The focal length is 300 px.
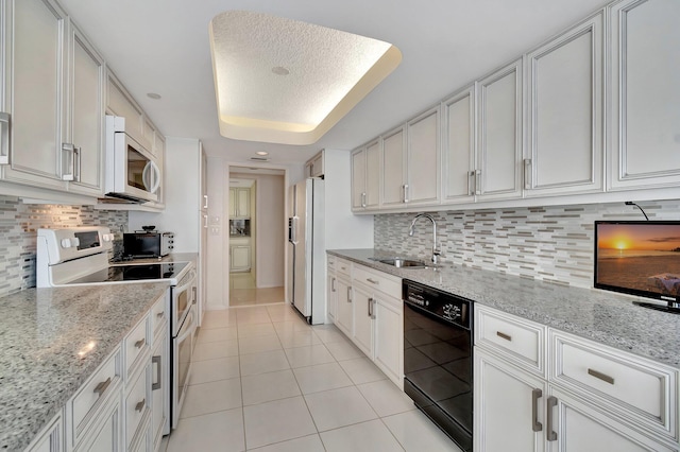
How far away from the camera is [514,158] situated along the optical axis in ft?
5.40

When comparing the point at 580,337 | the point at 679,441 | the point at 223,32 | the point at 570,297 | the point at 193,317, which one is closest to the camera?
the point at 679,441

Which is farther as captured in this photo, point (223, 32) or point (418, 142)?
point (418, 142)

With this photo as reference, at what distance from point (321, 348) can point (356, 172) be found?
202 cm

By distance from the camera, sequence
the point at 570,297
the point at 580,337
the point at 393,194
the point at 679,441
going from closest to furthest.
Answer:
the point at 679,441
the point at 580,337
the point at 570,297
the point at 393,194

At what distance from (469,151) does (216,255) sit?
3503 millimetres

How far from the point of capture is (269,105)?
9.67ft

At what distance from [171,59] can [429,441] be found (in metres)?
2.59

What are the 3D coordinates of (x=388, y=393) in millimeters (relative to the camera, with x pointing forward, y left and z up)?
(2156, -351, -1215)

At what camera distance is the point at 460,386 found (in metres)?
1.56

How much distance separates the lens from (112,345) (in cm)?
86

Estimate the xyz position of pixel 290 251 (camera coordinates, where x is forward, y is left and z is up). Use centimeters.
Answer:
(432, 72, -38)

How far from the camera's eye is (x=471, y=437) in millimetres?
1484

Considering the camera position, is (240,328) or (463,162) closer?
(463,162)

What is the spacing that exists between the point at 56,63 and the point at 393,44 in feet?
4.93

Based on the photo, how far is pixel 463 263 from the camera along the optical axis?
7.82ft

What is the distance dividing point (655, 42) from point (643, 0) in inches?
7.0

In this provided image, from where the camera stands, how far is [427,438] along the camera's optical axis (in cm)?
170

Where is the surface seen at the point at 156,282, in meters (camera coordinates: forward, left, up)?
(1.65, 1.02, -0.32)

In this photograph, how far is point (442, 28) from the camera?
139 centimetres

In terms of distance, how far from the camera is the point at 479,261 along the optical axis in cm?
222

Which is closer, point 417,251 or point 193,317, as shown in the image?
point 193,317

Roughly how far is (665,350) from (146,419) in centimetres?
190
